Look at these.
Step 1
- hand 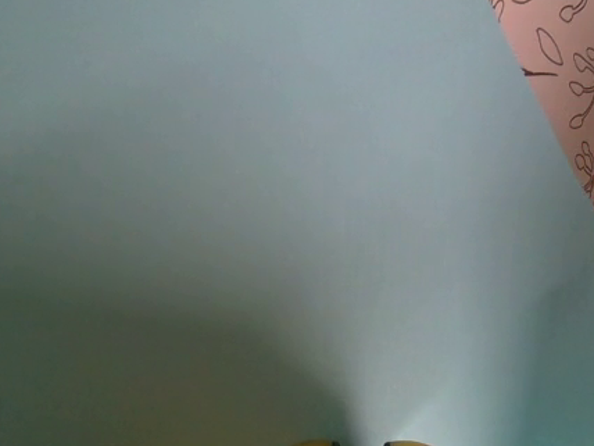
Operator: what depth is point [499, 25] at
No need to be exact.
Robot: 4 inches.
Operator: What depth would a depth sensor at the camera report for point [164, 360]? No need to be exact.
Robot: 3 inches.
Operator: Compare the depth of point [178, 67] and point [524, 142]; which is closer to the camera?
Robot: Point [178, 67].
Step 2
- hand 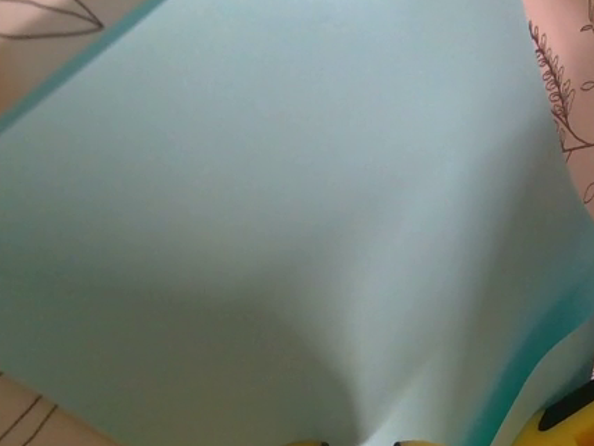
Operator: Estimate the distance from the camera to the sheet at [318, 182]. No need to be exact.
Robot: 3 inches.
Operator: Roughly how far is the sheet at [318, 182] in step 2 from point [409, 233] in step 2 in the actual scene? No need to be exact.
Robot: 1 inch.
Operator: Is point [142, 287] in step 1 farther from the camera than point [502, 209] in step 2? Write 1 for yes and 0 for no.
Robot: 0
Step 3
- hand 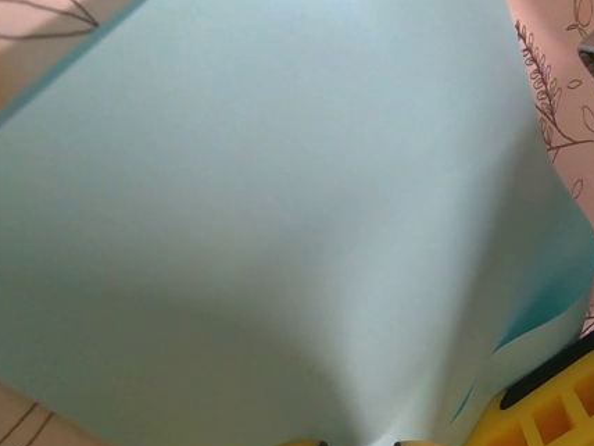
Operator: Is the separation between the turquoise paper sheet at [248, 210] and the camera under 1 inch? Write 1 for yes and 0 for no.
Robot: 0
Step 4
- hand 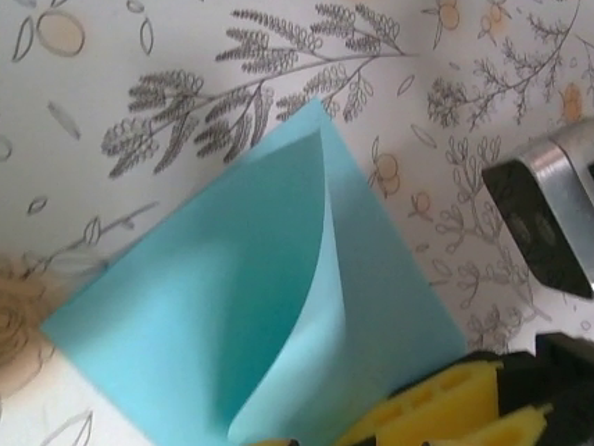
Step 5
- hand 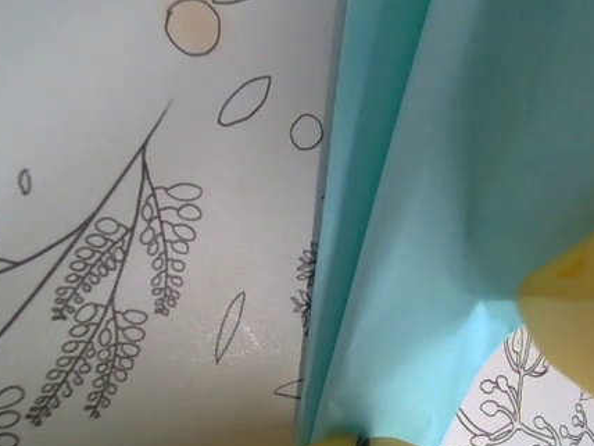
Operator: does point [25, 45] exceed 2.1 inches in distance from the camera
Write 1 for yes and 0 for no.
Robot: 1
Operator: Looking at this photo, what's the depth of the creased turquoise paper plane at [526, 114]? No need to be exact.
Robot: 3 inches.
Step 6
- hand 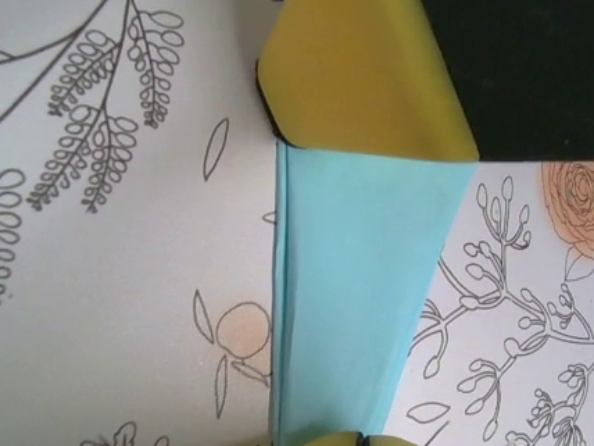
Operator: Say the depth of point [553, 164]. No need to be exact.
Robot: 5 inches.
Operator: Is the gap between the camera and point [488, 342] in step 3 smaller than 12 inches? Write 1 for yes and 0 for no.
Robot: 1
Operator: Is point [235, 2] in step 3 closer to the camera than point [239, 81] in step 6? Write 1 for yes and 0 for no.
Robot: 1
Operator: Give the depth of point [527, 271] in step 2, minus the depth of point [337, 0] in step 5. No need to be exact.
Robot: 1 inch.
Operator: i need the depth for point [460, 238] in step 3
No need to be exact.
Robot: 4 inches.
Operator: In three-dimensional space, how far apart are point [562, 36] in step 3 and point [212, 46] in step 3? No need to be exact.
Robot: 3 inches.
